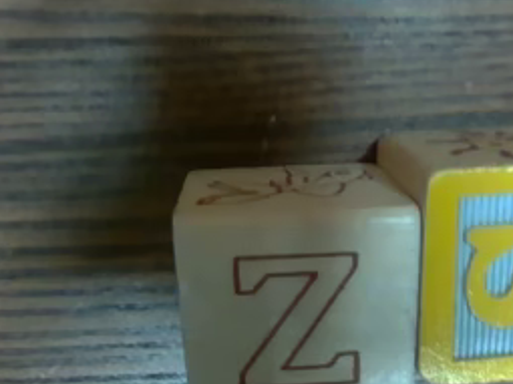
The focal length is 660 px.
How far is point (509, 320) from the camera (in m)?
0.09
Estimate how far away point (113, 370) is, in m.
0.12
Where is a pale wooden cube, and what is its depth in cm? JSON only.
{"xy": [294, 234], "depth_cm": 7.8}
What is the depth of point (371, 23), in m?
0.10
